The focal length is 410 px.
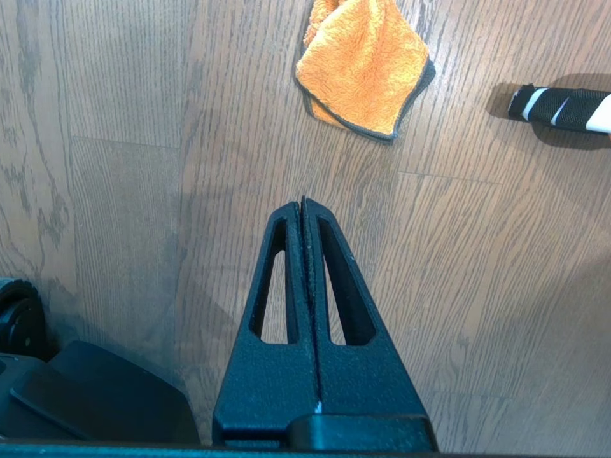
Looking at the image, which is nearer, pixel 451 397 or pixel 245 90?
pixel 245 90

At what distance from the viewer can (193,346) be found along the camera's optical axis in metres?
0.546

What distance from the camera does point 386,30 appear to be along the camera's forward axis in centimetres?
39.2

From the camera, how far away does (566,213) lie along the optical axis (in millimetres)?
513

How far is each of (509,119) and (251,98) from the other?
0.281m

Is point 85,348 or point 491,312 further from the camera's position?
point 491,312

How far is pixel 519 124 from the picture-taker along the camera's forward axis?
18.56 inches

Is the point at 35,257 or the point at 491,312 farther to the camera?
the point at 491,312

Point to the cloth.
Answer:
(361, 70)

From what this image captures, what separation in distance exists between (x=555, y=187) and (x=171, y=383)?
549 mm

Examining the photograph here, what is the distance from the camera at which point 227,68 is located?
1.401 ft

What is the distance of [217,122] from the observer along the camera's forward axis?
0.445 meters

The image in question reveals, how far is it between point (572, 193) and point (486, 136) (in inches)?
5.11

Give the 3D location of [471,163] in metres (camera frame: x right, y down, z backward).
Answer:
(0.184, -0.074, -0.481)

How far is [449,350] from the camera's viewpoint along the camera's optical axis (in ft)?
1.877

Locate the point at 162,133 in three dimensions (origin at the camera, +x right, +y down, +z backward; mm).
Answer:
(-160, -107, -446)

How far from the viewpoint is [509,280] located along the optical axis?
21.29 inches

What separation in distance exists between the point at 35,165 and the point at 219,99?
0.230 metres
